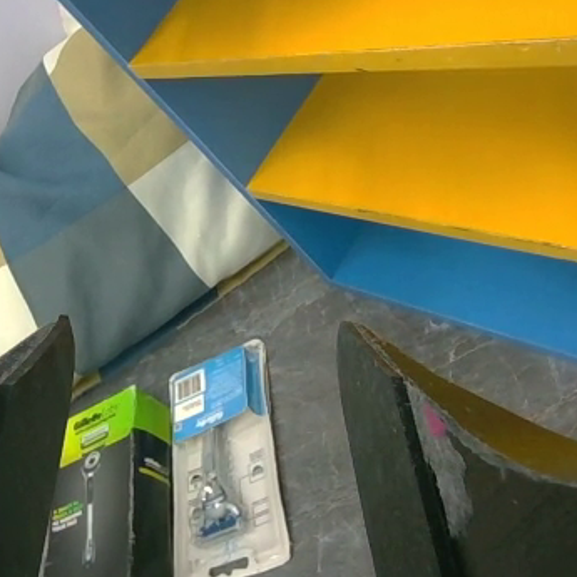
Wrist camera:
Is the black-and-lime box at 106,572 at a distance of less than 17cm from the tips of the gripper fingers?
No.
